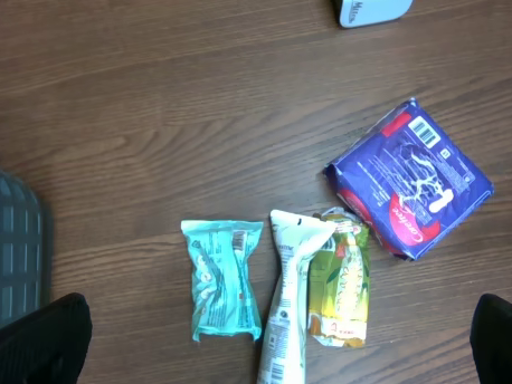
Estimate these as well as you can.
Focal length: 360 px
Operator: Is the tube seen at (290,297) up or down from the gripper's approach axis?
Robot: down
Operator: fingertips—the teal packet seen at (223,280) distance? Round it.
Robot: 29 cm
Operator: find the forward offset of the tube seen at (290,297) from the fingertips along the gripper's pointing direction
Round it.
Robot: 19 cm
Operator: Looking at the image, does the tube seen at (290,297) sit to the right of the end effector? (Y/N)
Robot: Y
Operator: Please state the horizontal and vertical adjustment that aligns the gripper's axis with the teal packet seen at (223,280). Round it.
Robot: 5 cm left and 18 cm down
